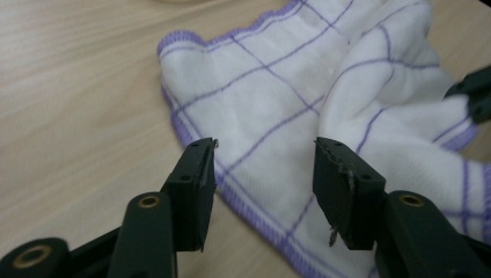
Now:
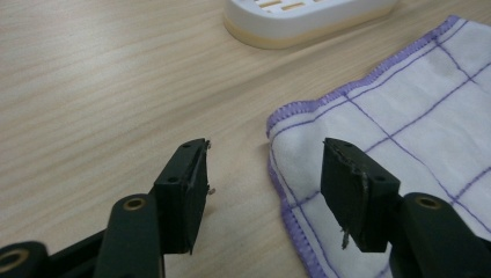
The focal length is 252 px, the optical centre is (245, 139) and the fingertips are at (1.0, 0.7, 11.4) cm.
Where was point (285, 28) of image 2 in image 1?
out of view
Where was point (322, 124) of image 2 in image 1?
[211, 57]
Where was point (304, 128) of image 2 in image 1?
[193, 54]
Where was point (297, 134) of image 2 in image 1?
[184, 56]
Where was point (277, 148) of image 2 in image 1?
[164, 64]
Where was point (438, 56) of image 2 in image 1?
[307, 10]
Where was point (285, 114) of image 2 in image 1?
[176, 39]
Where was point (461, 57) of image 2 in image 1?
[322, 10]
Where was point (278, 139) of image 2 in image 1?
[166, 57]
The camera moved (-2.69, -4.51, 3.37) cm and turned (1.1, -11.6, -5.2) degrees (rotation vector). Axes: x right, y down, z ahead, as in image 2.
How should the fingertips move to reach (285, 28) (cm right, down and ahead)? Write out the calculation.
Match in image 1: out of view, so can't triangulate
Depth by eye ≈ 16.7 cm
Right of the camera = (x - centre x) · depth / focal length = (285 - 245) · 16.7 / 252 = 2.7 cm
Down from the camera = (y - centre y) · depth / focal length = (28 - 139) · 16.7 / 252 = -7.4 cm
From the fingertips = (right, down, depth) - fingertips = (2.7, -7.4, 16.7) - (1.0, 0.7, 11.4) = (1.7, -8.1, 5.3) cm
Between the fingers? no
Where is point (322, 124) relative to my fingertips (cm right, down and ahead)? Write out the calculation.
Match in image 1: (211, 57)
Lens distortion: small
With the camera's turn undone = (211, 57) rotated by (-1.1, 11.6, 5.2) degrees = (270, 62)
Disparity in y = 62 - 124 = -62 px
Pixels from centre = 62 - 139 = -77 px
Depth = (focal length · move down - pixels from centre · move ahead) / disparity = (252 · (-4.51) - (-77) · 3.37) / (-62) = (-1136.52 - (-259.49)) / (-62) = -877.03 / (-62) = 14.1 cm
Right of the camera = (x - centre x) · depth / focal length = (322 - 245) · 14.1 / 252 = 4.3 cm
Down from the camera = (y - centre y) · depth / focal length = (124 - 139) · 14.1 / 252 = -0.8 cm
From the fingertips = (right, down, depth) - fingertips = (4.3, -0.8, 14.1) - (1.0, 0.7, 11.4) = (3.3, -1.5, 2.7) cm
Between the fingers? no
